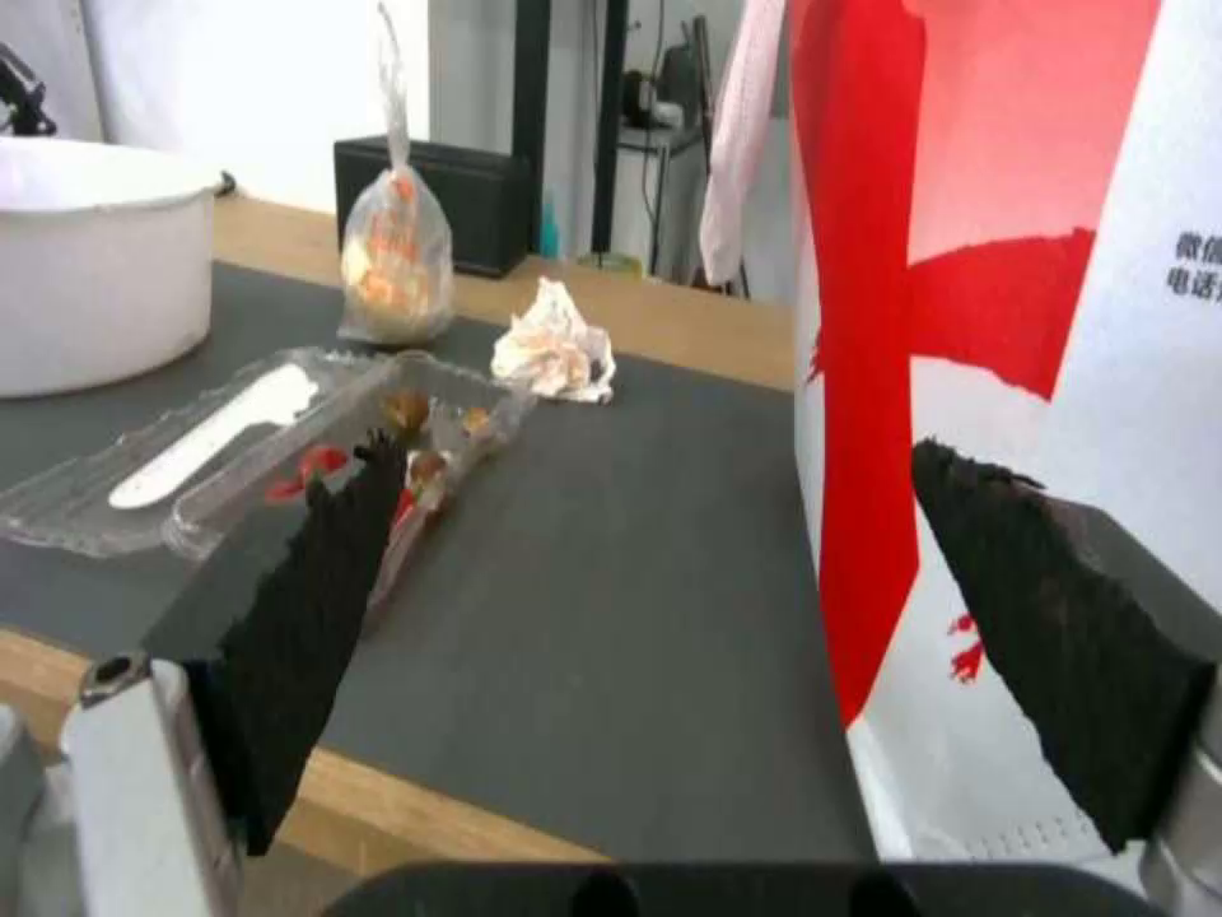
Prompt: How far back from the lens is the takeout bag?
[1] 51 mm
[2] 162 mm
[3] 110 mm
[4] 74 mm
Response: [2]

Prompt: Can I get the width of the crumpled tissue?
[1] 158 mm
[2] 86 mm
Response: [2]

Prompt: Find the distance between the crumpled tissue and the camera.
[1] 484 mm
[2] 308 mm
Response: [1]

